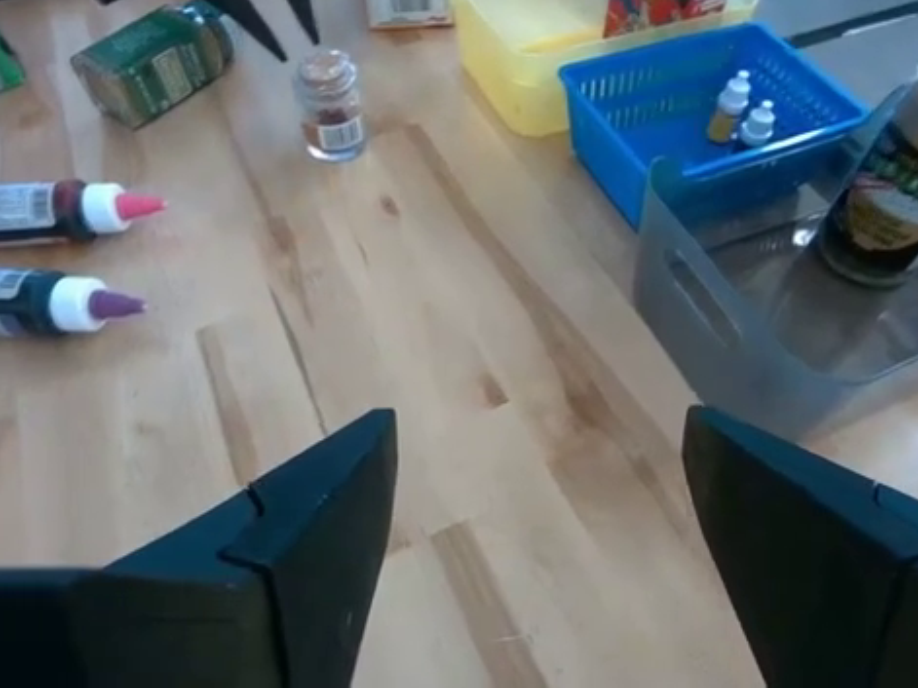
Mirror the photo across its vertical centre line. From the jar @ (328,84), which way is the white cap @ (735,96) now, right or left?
Left.
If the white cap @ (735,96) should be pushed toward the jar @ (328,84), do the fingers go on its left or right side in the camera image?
Right.
